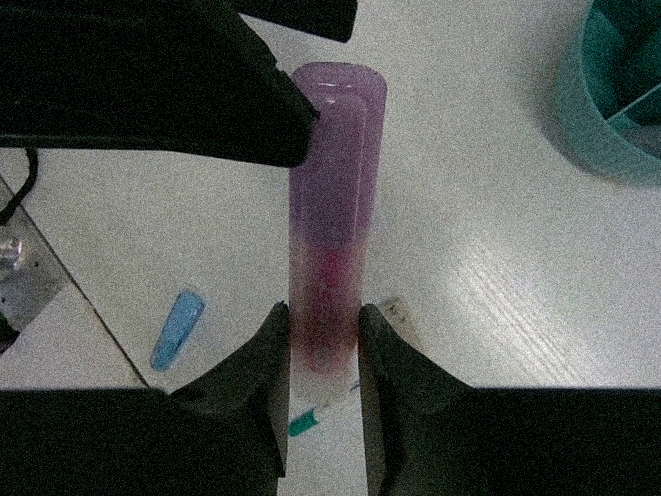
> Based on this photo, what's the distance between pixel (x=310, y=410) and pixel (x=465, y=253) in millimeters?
about 195 mm
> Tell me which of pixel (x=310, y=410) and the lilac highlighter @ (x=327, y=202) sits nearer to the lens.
the lilac highlighter @ (x=327, y=202)
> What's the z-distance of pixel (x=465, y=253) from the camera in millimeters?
about 357 mm
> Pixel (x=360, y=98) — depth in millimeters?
about 97 mm
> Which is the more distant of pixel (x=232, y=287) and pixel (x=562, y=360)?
pixel (x=232, y=287)
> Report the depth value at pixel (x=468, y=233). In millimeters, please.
about 356 mm
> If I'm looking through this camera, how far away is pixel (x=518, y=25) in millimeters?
about 347 mm
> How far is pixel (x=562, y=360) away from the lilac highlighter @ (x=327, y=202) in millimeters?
about 311 mm
